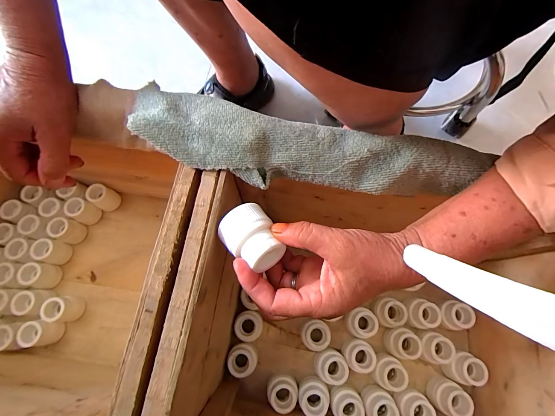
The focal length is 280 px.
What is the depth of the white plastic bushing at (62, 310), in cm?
42.4
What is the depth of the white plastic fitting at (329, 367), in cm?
39.6
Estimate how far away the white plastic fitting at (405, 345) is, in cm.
40.6
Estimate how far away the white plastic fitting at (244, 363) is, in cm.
39.9
